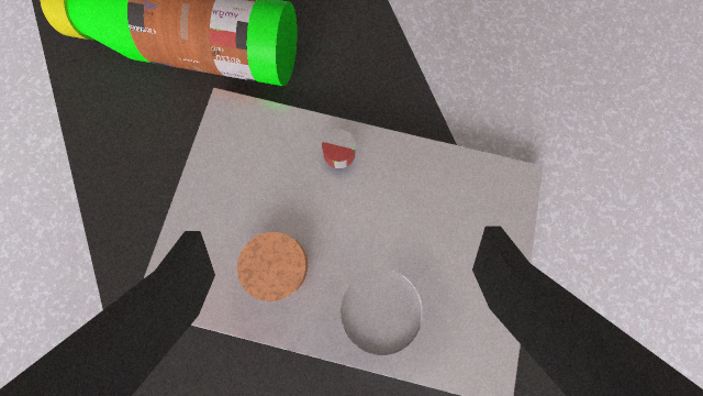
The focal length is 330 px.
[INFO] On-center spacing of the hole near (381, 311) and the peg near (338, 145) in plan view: 8.8 cm
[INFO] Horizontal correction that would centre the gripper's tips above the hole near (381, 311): 3.3 cm
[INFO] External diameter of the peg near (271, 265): 3.3 cm
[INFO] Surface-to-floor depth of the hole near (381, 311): 0.3 cm
